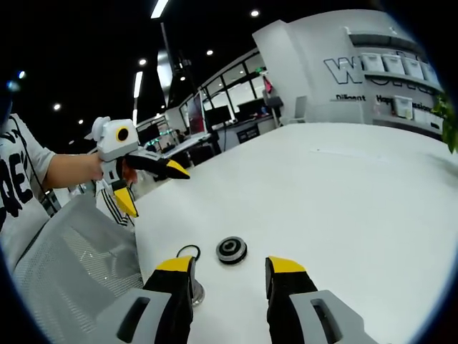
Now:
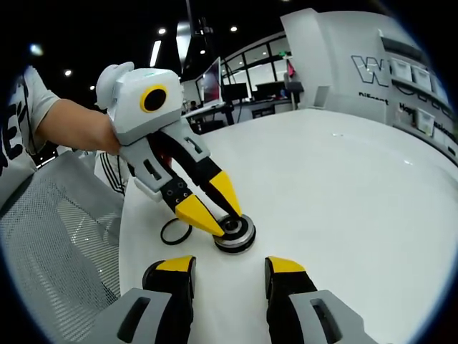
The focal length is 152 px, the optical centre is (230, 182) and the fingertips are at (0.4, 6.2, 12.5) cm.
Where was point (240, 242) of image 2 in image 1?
[236, 256]
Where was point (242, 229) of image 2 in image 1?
[237, 247]
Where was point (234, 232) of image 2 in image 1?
[231, 250]
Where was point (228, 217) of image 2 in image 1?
[226, 240]
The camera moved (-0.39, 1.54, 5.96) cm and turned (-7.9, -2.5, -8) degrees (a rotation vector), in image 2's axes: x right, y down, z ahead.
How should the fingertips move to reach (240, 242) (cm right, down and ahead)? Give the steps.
Match in image 1: (236, 256)
Lens distortion: too large to triangulate
Depth: about 12.6 cm
Right of the camera: about 0.8 cm
Down from the camera: about 5.3 cm
From the fingertips = (right, down, depth) - fingertips = (0.8, 5.3, 12.6) - (0.4, 6.2, 12.5) = (0.4, -0.9, 0.1) cm
Between the fingers? yes
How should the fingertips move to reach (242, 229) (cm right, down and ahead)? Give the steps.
Match in image 1: (237, 247)
Lens distortion: small
With the camera's turn undone = (237, 247) rotated by (7.9, 2.5, 8) degrees = (236, 224)
Disparity in x = 236 - 242 = -6 px, too small to triangulate
Depth: about 13.6 cm
Right of the camera: about 1.1 cm
Down from the camera: about 4.4 cm
From the fingertips = (right, down, depth) - fingertips = (1.1, 4.4, 13.6) - (0.4, 6.2, 12.5) = (0.7, -1.8, 1.1) cm
Between the fingers? maybe
